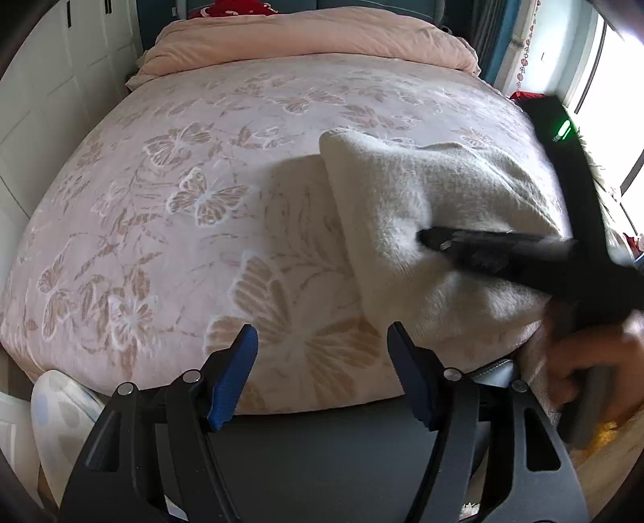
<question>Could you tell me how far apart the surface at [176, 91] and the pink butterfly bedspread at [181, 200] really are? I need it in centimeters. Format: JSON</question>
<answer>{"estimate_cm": 52.0}</answer>
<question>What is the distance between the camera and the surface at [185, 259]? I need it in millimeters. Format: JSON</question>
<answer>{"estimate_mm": 213}</answer>
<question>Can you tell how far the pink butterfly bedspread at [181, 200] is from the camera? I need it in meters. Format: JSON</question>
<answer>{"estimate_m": 0.253}</answer>
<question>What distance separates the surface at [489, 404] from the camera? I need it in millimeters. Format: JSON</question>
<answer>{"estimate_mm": 61}</answer>
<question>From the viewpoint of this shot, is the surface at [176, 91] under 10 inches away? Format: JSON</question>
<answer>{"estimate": false}</answer>
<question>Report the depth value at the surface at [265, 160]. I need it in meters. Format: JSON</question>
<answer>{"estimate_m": 0.299}</answer>
